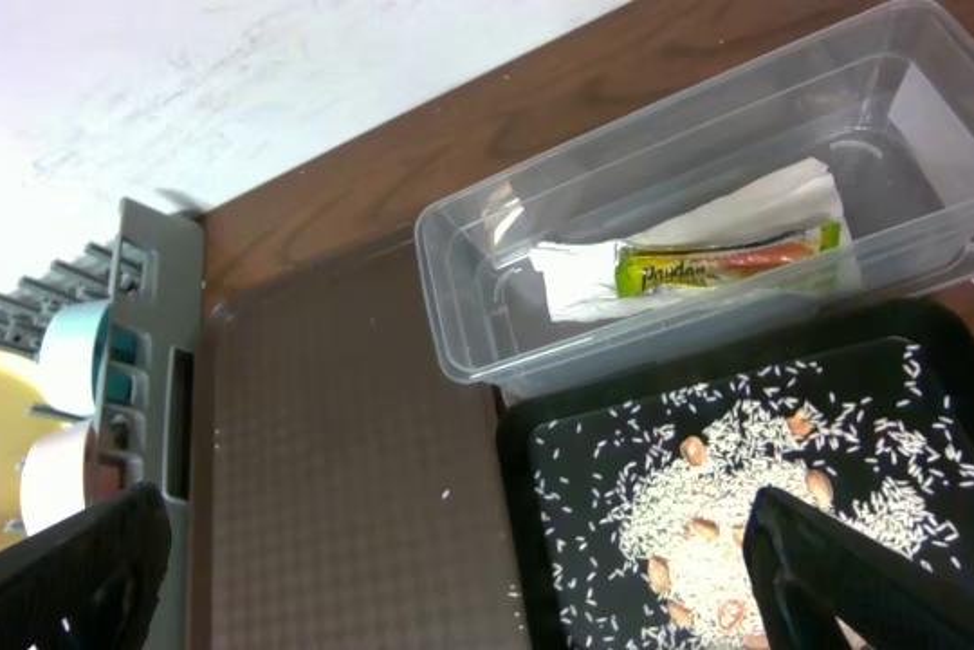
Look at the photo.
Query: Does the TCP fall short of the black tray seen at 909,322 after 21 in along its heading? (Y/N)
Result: N
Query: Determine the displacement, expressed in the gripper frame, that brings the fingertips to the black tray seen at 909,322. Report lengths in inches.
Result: right by 10.5 / down by 2.7 / forward by 9.4
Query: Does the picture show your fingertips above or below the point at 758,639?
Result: above
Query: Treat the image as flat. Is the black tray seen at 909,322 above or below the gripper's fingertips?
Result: above
